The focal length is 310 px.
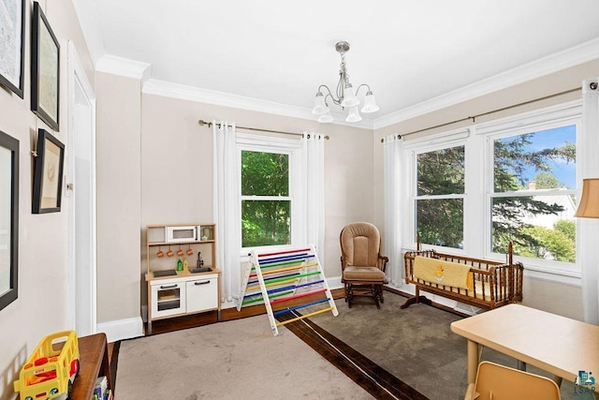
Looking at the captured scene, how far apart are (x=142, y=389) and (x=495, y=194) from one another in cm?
379

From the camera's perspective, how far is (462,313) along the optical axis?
11.7 feet

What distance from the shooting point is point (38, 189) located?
1.21 metres

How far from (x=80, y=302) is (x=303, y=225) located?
103 inches

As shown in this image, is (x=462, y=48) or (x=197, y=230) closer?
(x=462, y=48)

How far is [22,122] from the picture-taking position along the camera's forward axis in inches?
44.4

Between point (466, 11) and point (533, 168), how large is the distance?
6.15 feet

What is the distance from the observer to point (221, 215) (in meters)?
3.66

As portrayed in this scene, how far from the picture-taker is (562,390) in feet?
6.95

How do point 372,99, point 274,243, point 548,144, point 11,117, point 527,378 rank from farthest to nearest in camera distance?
1. point 274,243
2. point 548,144
3. point 372,99
4. point 527,378
5. point 11,117

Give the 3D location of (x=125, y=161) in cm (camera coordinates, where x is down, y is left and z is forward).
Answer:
(-37, 167, 296)

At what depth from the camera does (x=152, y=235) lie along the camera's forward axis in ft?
10.9

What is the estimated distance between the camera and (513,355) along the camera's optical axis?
1405 millimetres

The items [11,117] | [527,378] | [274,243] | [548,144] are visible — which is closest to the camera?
[11,117]

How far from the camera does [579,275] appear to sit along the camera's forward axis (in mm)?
2732

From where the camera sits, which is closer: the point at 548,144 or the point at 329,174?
the point at 548,144

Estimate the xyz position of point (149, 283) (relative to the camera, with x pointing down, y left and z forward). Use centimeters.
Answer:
(82, 147, 301)

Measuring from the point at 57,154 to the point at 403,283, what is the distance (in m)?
4.21

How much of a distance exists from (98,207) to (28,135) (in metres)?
1.87

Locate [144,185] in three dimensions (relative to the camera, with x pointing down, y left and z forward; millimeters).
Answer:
(-161, 1663, 3301)

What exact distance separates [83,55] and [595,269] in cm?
433

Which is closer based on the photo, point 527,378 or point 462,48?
point 527,378

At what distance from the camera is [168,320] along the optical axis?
3.35 meters
